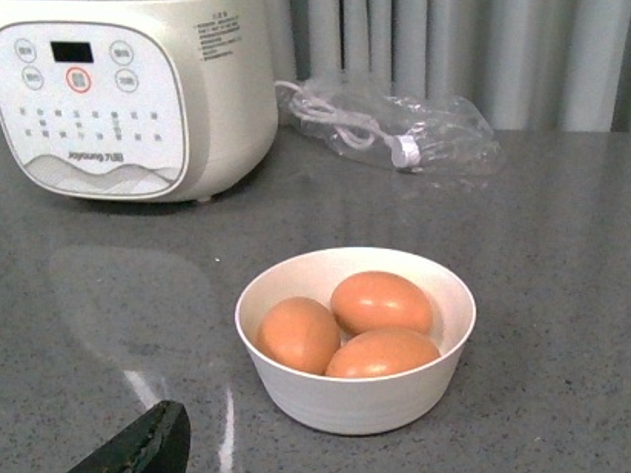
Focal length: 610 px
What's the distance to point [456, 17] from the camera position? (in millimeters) Approx. 665 millimeters
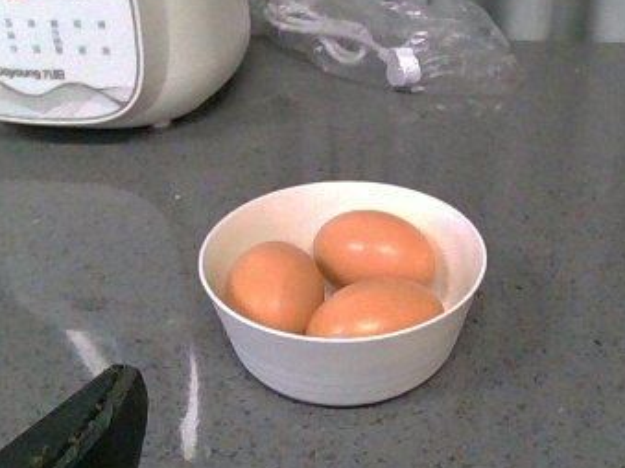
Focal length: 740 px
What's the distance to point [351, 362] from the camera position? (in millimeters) Approx. 267 millimeters
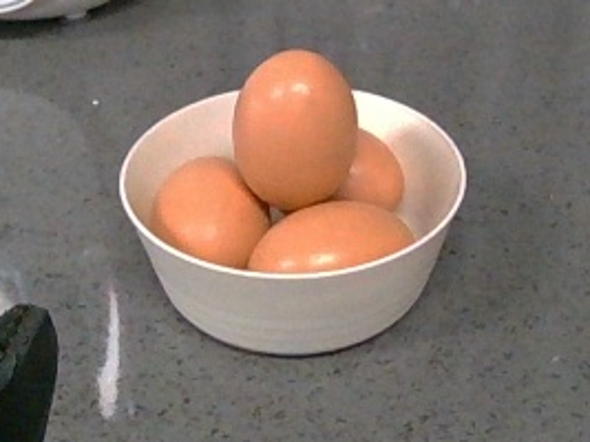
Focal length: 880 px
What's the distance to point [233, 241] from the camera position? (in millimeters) Approx. 292 millimeters
